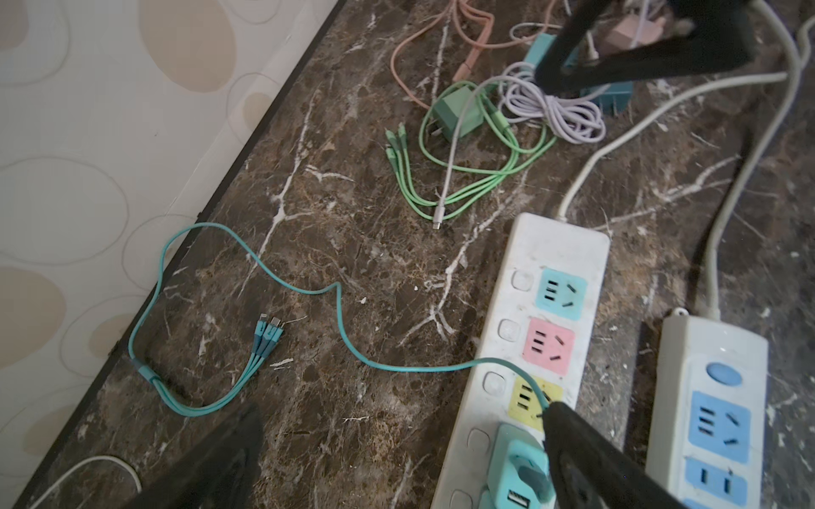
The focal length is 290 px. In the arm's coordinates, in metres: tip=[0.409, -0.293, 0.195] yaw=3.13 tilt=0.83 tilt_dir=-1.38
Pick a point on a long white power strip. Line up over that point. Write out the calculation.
Long white power strip: pixel (539, 322)
Where the gripper would land: (441, 383)
Gap right in the image ≈ 0.084 m
Gap up in the image ≈ 0.045 m
Image right, in the arm's axes = (cos(yaw), sin(yaw)) = (cos(3.13), sin(3.13)) = (-1.000, 0.012)
Image up, in the arm's axes = (-sin(yaw), cos(yaw)) = (-0.012, -1.000)
Move = gap right × image right + gap up × image up = 0.084 × (-1.000, 0.012) + 0.045 × (-0.012, -1.000) = (-0.085, -0.044) m
Target = tip + move = (0.409, -0.293) + (-0.085, -0.044) = (0.324, -0.337) m
Distance to move = √((-0.085)² + (-0.044)²) = 0.096 m
Lined up already (within 0.02 m)? 0.096 ≥ 0.02, so no
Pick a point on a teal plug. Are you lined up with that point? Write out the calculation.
Teal plug: pixel (530, 483)
Where the gripper would land: (441, 383)
Gap right in the image ≈ 0.051 m
Gap up in the image ≈ -0.039 m
Image right, in the arm's axes = (cos(yaw), sin(yaw)) = (cos(3.13), sin(3.13)) = (-1.000, 0.012)
Image up, in the arm's axes = (-sin(yaw), cos(yaw)) = (-0.012, -1.000)
Move = gap right × image right + gap up × image up = 0.051 × (-1.000, 0.012) + (-0.039) × (-0.012, -1.000) = (-0.051, 0.040) m
Target = tip + move = (0.409, -0.293) + (-0.051, 0.040) = (0.358, -0.253) m
Distance to move = √((-0.051)² + 0.040²) = 0.065 m
Lined up (within 0.02 m)? 0.065 ≥ 0.02, so no
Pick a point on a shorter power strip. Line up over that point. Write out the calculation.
Shorter power strip: pixel (706, 442)
Where the gripper would land: (441, 383)
Gap right in the image ≈ 0.181 m
Gap up in the image ≈ -0.033 m
Image right, in the arm's axes = (cos(yaw), sin(yaw)) = (cos(3.13), sin(3.13)) = (-1.000, 0.012)
Image up, in the arm's axes = (-sin(yaw), cos(yaw)) = (-0.012, -1.000)
Move = gap right × image right + gap up × image up = 0.181 × (-1.000, 0.012) + (-0.033) × (-0.012, -1.000) = (-0.181, 0.035) m
Target = tip + move = (0.409, -0.293) + (-0.181, 0.035) = (0.228, -0.258) m
Distance to move = √((-0.181)² + 0.035²) = 0.184 m
Lined up already (within 0.02 m)? 0.184 ≥ 0.02, so no
